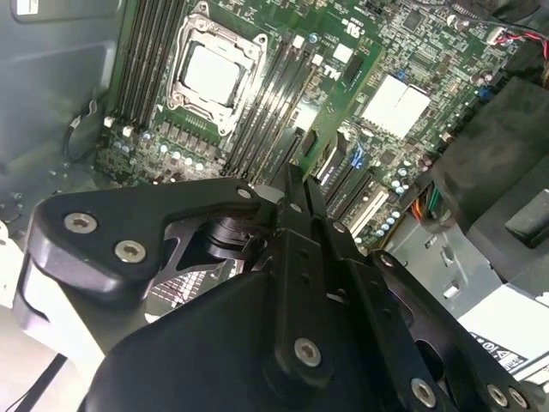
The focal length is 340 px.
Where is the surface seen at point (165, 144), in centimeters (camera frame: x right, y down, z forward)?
(-11.3, -6.1, 35.4)

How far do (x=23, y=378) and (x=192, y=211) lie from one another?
6.890ft

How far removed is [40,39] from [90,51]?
6.5 centimetres

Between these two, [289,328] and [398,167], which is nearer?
[289,328]

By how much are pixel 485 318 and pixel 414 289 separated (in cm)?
15.7

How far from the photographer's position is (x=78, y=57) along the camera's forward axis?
272mm

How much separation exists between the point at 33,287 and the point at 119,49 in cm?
30.2

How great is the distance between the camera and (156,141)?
358mm

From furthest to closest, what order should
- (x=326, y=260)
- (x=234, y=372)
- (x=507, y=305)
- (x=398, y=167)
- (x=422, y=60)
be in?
(x=398, y=167), (x=422, y=60), (x=507, y=305), (x=326, y=260), (x=234, y=372)

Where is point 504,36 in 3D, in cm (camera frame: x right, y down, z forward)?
(17.9, -12.9, 26.0)

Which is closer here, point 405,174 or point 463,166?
point 463,166

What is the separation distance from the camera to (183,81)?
317 mm

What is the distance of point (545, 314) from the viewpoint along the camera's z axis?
217mm

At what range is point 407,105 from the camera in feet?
0.963

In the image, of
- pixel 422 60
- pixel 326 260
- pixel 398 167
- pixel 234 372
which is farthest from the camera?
pixel 398 167

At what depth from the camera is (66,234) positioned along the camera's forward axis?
6.9 cm

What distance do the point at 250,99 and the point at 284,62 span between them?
45mm

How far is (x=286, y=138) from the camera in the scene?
0.335 meters

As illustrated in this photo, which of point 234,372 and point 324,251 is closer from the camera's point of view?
point 234,372

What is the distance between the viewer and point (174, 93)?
1.060 ft

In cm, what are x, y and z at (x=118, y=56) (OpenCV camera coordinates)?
(-14.5, -13.8, 31.7)

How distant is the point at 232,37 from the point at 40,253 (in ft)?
0.886

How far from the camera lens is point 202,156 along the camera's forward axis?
36.0 centimetres
